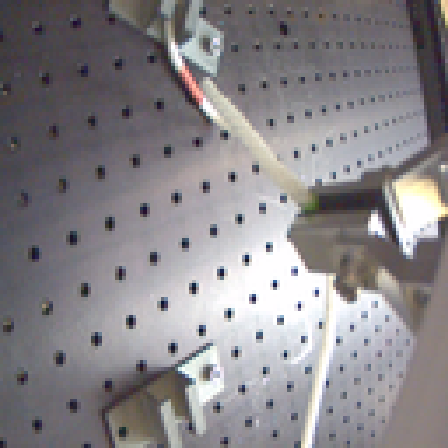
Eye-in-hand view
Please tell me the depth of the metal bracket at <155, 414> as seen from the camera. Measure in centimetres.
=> 21.9
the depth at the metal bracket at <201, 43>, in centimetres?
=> 25.7
